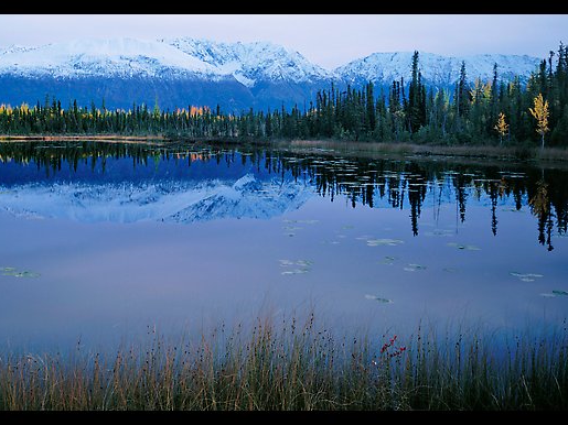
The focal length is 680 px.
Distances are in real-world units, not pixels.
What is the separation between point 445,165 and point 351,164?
7.38 metres

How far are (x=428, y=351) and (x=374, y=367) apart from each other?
30.9 inches

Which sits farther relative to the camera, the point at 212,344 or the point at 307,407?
the point at 212,344

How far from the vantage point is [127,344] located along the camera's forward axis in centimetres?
1069

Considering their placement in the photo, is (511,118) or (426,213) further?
(511,118)

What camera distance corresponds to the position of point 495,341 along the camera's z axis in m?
11.5

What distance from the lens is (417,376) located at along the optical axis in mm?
8936

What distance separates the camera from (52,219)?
2549 centimetres

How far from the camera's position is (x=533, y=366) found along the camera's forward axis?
8864 mm

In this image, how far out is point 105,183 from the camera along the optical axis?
1661 inches

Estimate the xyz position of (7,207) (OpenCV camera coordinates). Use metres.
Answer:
(-11.97, -0.21, 28.41)

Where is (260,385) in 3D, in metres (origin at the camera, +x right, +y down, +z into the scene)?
(-0.28, 2.07, 8.18)

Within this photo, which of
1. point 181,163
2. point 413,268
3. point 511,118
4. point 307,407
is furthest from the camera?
point 511,118

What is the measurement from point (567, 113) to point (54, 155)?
5314cm

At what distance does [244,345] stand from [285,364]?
1.46 m

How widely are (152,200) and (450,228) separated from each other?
15.3 meters

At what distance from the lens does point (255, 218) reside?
27.1 meters

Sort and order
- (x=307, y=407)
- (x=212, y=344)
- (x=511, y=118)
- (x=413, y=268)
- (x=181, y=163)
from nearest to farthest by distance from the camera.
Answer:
(x=307, y=407), (x=212, y=344), (x=413, y=268), (x=181, y=163), (x=511, y=118)

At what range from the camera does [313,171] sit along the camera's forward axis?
51.0 m

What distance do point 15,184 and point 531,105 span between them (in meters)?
62.9

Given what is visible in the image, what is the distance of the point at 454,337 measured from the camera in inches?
460

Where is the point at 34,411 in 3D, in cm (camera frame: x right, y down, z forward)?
(-266, 214, 705)

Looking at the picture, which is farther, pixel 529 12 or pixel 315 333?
pixel 315 333
